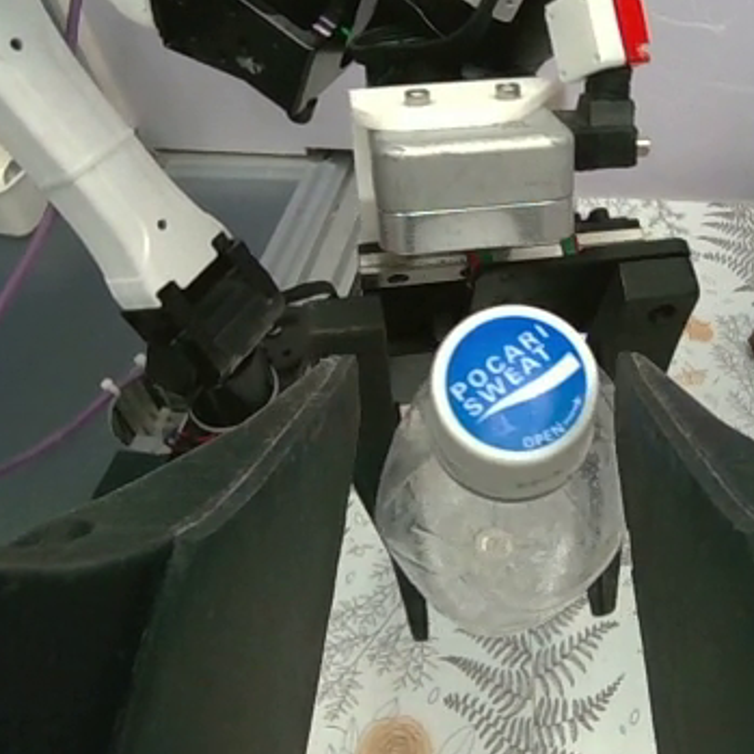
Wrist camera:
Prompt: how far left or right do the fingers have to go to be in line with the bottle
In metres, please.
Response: right by 0.003

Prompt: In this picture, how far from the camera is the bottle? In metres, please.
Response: 0.150

